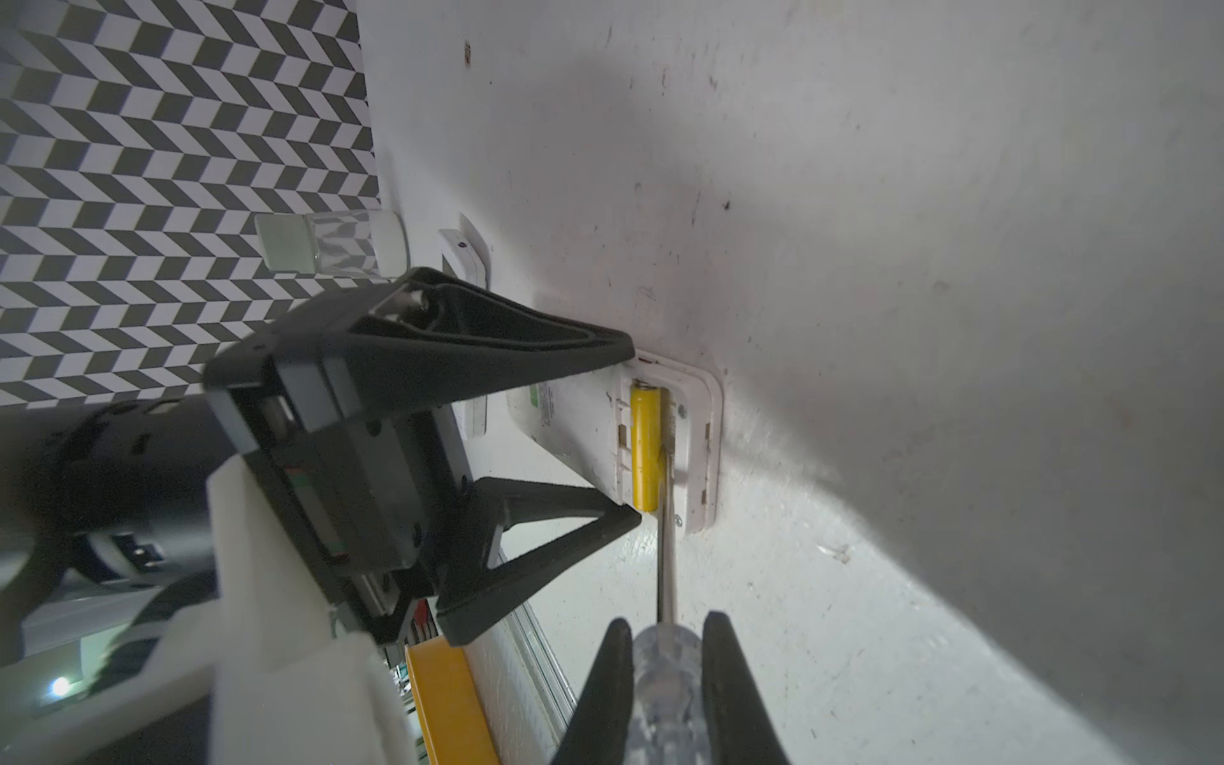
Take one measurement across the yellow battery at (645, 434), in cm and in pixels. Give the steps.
Physical size ≈ 4.4 cm
Opposite edges: (645, 385), (646, 512)
Size in pixels = sqrt((646 - 645)^2 + (512 - 385)^2) = 127 px
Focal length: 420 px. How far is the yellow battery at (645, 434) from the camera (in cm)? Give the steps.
Distance from the camera = focal length * physical size / size in pixels = 420 * 4.4 / 127 = 14.6 cm
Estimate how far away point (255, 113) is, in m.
0.458
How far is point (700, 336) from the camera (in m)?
0.133
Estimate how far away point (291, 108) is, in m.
0.472
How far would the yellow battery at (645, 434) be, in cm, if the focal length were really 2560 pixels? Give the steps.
Distance from the camera = focal length * physical size / size in pixels = 2560 * 4.4 / 127 = 88.7 cm
